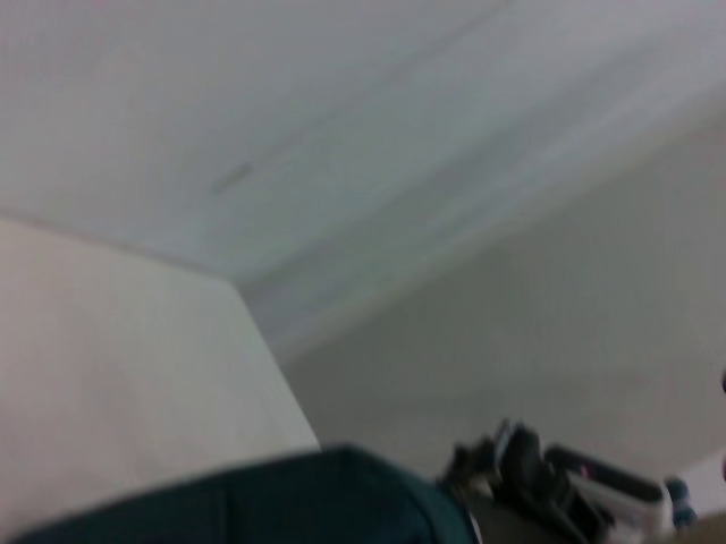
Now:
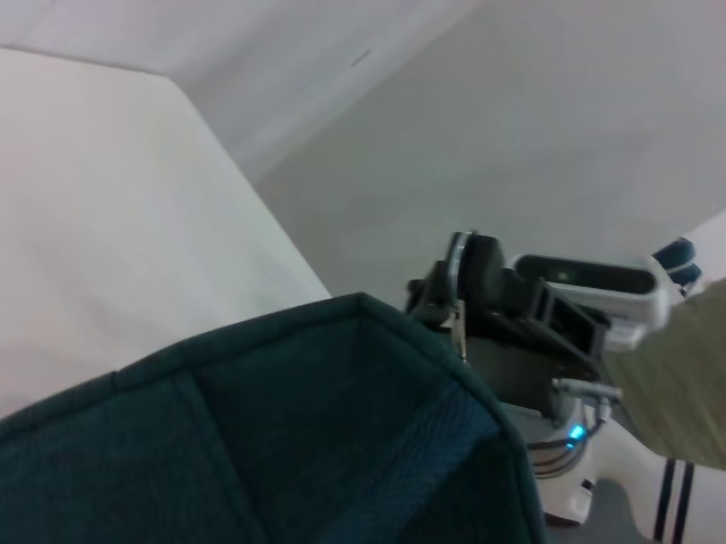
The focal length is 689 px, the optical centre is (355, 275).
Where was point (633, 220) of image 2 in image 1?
[631, 451]
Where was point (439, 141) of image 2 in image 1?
[449, 355]
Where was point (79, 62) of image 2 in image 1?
[168, 261]
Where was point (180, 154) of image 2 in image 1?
[232, 342]
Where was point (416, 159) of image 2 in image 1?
[427, 369]
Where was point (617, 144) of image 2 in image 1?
[614, 377]
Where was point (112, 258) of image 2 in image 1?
[175, 423]
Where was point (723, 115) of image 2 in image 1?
[712, 361]
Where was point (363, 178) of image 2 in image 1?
[376, 381]
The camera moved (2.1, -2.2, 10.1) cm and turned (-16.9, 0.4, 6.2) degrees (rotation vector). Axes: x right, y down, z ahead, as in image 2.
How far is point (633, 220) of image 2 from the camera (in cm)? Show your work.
Match in image 1: (631, 451)
Lens distortion: small
Corrected for the turn = (631, 451) rotated by (16.9, -0.4, -6.2) degrees = (625, 215)
Parallax in x = 625 − 633 = -8 px, too small to triangulate
Depth ≈ 146.7 cm
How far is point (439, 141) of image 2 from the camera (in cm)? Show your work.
Match in image 1: (449, 355)
Lens distortion: small
Corrected for the turn = (449, 355) rotated by (16.9, -0.4, -6.2) degrees = (442, 140)
Parallax in x = 442 − 439 = 3 px, too small to triangulate
Depth ≈ 146.4 cm
